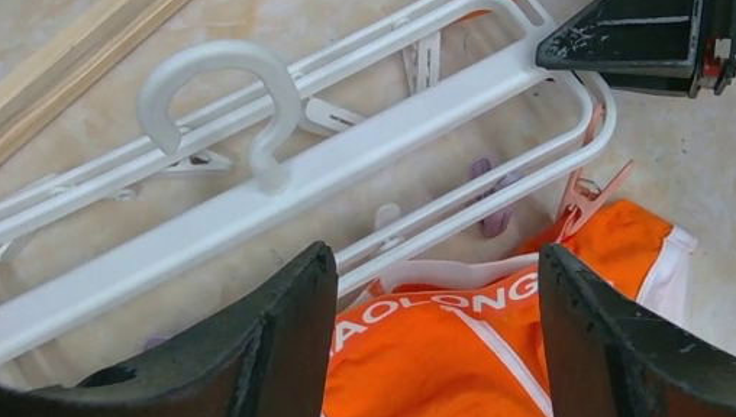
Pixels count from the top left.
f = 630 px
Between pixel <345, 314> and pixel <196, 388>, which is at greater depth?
Pixel <345, 314>.
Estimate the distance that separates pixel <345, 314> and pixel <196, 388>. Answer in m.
About 0.264 m.
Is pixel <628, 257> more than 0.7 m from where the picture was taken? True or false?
False.
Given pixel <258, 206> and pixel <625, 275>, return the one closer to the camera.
Pixel <258, 206>.
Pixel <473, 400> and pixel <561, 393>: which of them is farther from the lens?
Pixel <473, 400>.
